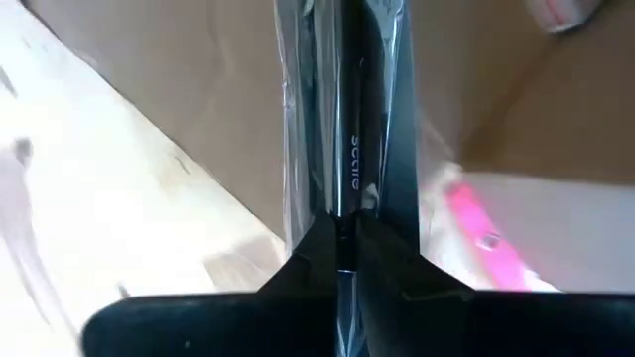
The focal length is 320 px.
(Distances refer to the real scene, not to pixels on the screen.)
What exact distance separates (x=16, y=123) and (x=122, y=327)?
192mm

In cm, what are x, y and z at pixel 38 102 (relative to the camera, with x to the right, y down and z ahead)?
(-14.7, -4.0, 16.6)

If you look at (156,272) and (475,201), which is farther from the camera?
(475,201)

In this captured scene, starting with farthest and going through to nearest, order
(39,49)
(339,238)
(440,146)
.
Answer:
1. (440,146)
2. (39,49)
3. (339,238)

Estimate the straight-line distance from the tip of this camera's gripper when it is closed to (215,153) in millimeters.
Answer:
120

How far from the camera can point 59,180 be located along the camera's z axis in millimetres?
172

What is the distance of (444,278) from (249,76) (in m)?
0.174

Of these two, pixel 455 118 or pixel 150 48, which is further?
pixel 455 118

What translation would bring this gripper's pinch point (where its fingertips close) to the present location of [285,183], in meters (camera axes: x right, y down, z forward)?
(-0.032, -0.016, 0.105)

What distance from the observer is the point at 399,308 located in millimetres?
62

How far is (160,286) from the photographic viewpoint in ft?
0.632

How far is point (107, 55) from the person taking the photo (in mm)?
175

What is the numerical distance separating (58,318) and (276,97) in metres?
0.178

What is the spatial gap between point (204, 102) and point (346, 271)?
14.4cm

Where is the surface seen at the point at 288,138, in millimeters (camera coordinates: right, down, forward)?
(-20, -27, 212)

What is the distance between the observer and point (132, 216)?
18.5 centimetres

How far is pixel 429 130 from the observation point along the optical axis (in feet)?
0.803

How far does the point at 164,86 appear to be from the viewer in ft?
0.609

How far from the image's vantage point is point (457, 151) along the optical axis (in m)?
0.255

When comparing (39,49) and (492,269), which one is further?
(492,269)

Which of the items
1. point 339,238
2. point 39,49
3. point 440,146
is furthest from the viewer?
point 440,146

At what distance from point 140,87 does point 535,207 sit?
31.6cm

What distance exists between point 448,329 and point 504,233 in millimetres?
270

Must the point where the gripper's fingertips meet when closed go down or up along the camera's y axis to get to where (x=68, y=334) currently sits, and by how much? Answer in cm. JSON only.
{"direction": "down", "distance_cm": 6.9}

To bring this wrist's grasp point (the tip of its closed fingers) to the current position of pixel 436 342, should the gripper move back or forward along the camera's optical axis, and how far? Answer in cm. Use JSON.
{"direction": "back", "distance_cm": 6.0}

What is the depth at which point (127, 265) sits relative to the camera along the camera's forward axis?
18.6 centimetres

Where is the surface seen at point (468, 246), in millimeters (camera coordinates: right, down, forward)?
(125, 55, 265)
